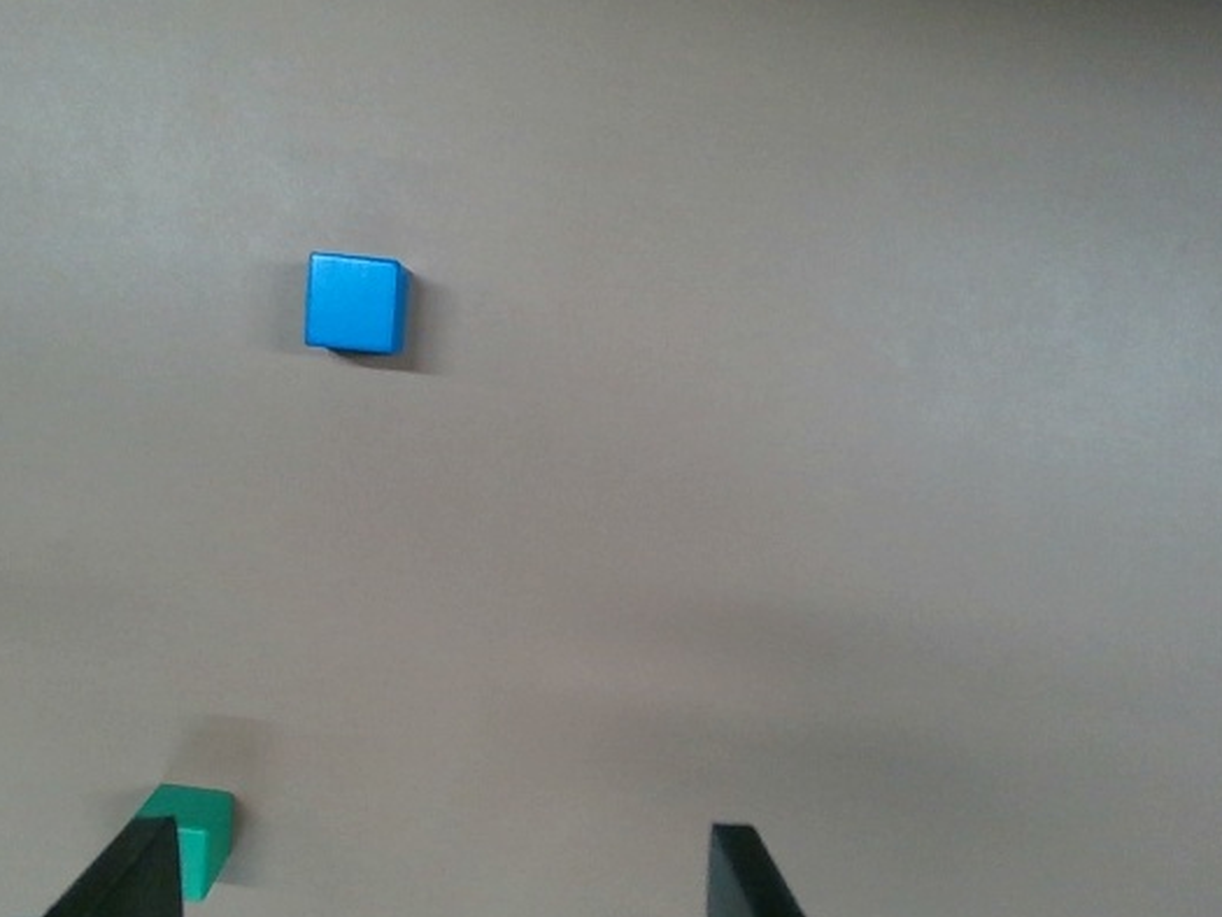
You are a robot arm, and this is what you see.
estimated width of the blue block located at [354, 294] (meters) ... 0.05
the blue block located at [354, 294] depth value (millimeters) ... 486
